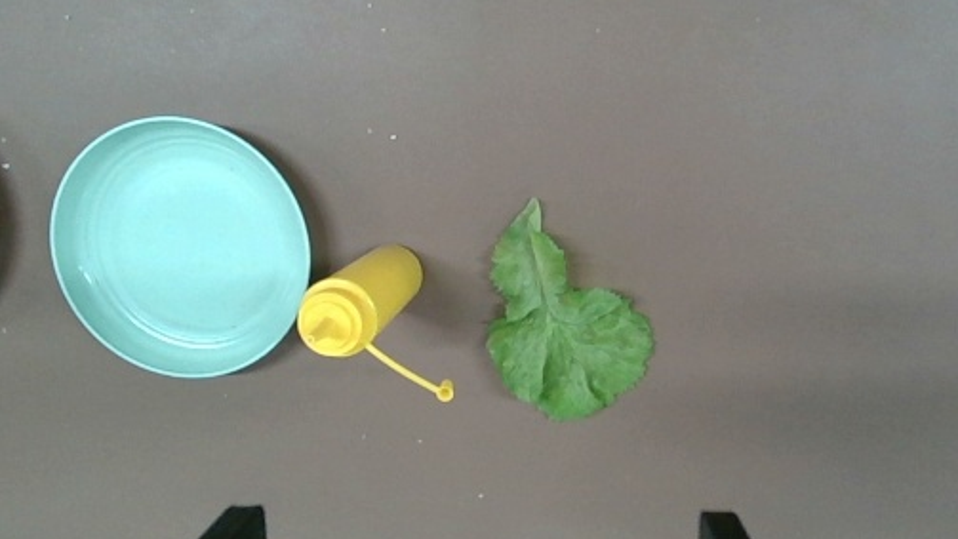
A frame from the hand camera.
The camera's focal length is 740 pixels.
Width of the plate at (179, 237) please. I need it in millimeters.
199
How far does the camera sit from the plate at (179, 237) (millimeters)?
566
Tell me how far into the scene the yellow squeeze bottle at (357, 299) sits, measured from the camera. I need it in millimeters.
426
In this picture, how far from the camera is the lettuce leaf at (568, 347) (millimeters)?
563
